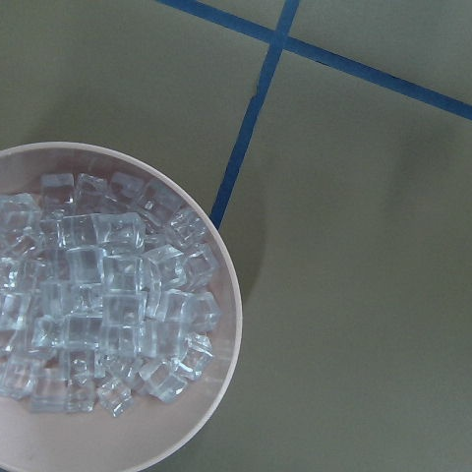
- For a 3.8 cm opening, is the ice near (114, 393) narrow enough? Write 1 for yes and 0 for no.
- 1
